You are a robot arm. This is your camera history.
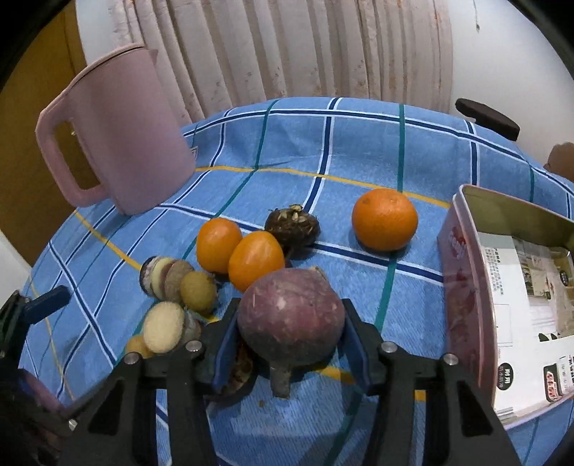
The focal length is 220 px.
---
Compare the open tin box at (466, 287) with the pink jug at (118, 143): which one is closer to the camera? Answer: the open tin box
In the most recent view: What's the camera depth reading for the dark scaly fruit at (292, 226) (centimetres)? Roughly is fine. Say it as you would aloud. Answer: fourteen centimetres
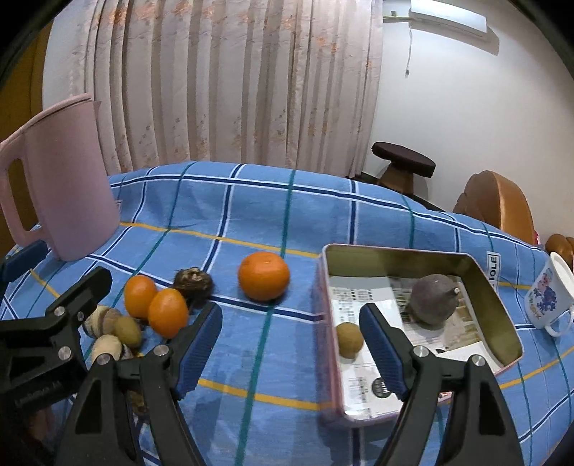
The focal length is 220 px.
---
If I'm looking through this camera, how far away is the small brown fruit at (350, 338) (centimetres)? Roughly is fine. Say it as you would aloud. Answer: fifteen centimetres
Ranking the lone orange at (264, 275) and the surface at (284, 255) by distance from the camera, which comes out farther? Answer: the surface at (284, 255)
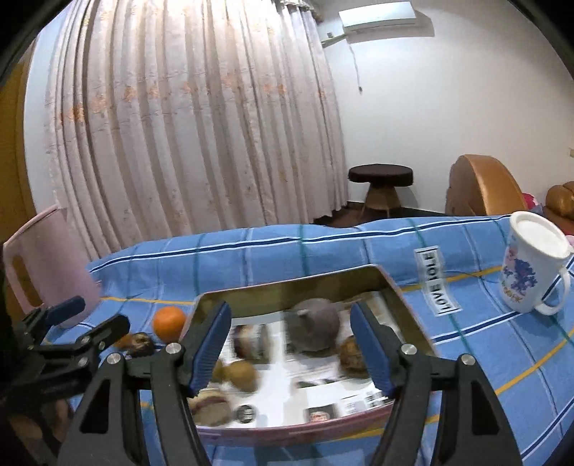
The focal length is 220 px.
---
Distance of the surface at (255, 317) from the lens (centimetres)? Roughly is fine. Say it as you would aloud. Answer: twenty-four centimetres
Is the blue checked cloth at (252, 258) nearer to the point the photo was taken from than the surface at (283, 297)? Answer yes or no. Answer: no
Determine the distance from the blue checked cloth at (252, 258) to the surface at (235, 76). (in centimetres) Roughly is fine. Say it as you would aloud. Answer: one hundred thirty-five centimetres
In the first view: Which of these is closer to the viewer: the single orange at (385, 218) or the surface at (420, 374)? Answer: the surface at (420, 374)
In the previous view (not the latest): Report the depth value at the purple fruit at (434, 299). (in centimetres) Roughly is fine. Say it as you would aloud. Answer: sixteen centimetres
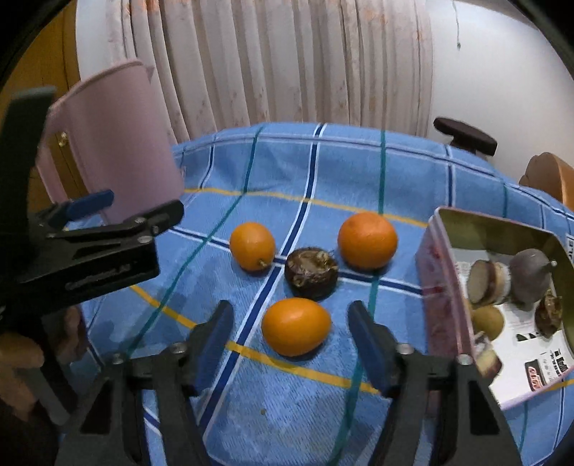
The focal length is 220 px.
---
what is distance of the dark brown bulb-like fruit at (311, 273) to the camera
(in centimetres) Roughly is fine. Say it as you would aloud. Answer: fifteen centimetres
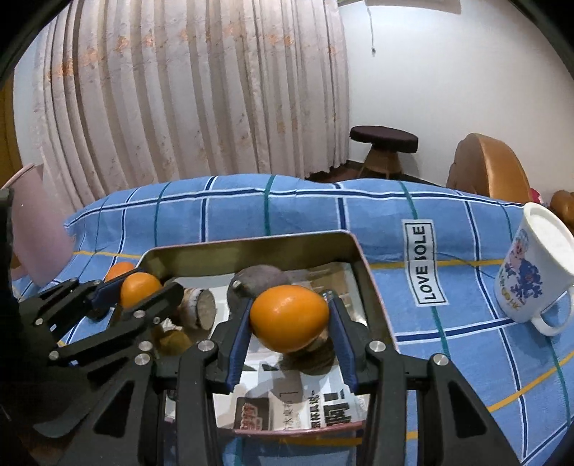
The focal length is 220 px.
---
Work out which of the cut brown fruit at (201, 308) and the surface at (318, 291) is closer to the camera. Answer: the cut brown fruit at (201, 308)
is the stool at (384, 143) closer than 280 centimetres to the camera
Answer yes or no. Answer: yes
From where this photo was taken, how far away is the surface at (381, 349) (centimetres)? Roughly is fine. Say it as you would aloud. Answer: seven centimetres
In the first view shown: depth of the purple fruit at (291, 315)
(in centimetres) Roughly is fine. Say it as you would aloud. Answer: eight centimetres
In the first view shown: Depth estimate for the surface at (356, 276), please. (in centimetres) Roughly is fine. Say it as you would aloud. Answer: fourteen centimetres
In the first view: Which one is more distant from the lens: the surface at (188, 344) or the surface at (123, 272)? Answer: the surface at (123, 272)
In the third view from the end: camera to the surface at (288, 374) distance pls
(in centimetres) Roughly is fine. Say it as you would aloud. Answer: seventeen centimetres
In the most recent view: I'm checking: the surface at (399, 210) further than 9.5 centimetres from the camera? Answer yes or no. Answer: yes
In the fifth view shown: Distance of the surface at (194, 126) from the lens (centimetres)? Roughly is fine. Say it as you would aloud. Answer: ninety-four centimetres
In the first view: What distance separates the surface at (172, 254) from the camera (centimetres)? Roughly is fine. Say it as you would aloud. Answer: eighteen centimetres
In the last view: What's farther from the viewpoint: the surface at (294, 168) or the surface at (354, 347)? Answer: the surface at (294, 168)
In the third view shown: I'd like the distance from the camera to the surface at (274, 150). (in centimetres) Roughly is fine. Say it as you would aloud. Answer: one hundred forty-seven centimetres
